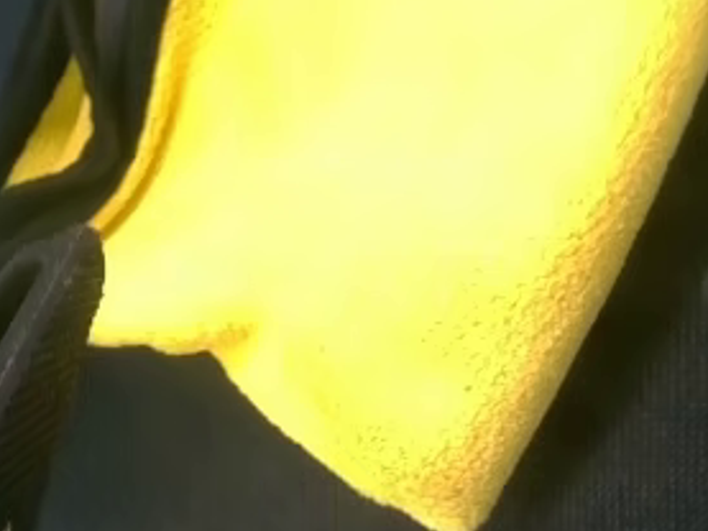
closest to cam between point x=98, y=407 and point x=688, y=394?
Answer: Between point x=98, y=407 and point x=688, y=394, the one more in the foreground is point x=688, y=394.
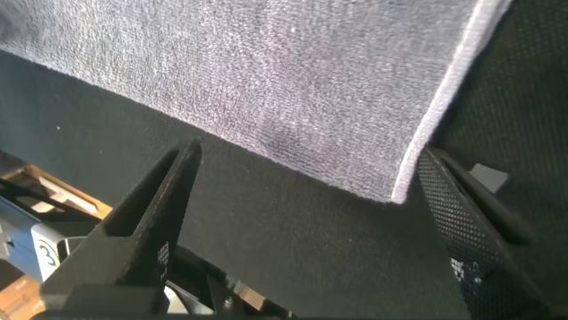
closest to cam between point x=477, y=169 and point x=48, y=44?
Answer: Between point x=477, y=169 and point x=48, y=44, the one more in the foreground is point x=477, y=169.
